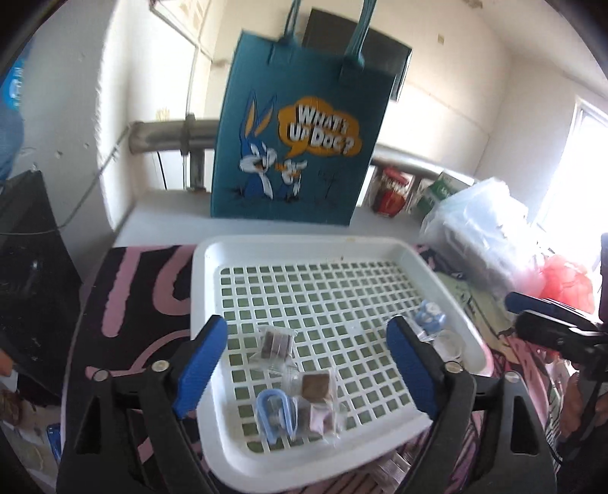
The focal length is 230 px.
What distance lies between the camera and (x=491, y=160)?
5.590 ft

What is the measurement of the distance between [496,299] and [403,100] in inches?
62.98

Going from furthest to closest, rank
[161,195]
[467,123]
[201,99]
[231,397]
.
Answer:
[467,123], [201,99], [161,195], [231,397]

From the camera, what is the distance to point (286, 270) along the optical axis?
28.3 cm

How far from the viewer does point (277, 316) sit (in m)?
0.229

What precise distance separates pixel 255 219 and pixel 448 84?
2060 millimetres

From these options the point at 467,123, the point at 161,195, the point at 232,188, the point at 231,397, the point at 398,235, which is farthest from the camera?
the point at 467,123

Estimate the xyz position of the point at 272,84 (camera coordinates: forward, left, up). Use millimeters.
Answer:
(265, 47, 242)

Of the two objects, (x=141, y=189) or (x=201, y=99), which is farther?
(x=201, y=99)

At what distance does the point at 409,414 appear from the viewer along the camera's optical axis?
0.544 ft

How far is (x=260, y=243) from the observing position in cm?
27.4

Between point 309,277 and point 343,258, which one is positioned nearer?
point 309,277

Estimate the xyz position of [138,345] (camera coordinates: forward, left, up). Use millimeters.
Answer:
(167, 158, -85)

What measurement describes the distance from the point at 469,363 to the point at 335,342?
0.185 metres

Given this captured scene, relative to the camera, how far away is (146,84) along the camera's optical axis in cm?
27.9

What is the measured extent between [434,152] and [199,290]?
6.955 ft

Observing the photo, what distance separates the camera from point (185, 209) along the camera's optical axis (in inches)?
13.94

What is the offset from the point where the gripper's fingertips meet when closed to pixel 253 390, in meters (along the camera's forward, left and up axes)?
(0.033, 0.042, -0.075)

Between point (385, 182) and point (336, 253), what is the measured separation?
0.871 feet

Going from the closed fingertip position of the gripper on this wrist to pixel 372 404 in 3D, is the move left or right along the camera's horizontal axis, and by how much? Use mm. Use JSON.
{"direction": "right", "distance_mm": 61}

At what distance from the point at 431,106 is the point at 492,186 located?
64.77 inches

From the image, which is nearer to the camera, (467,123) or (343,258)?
(343,258)

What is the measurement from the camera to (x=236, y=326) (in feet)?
0.682

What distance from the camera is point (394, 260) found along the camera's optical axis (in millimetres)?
356

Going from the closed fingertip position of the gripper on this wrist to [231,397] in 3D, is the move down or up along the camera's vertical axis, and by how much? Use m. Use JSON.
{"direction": "down", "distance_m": 0.078}

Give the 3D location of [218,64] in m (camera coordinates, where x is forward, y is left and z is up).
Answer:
(0.923, 0.493, 1.081)

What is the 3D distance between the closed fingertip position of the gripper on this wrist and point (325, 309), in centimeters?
12.4
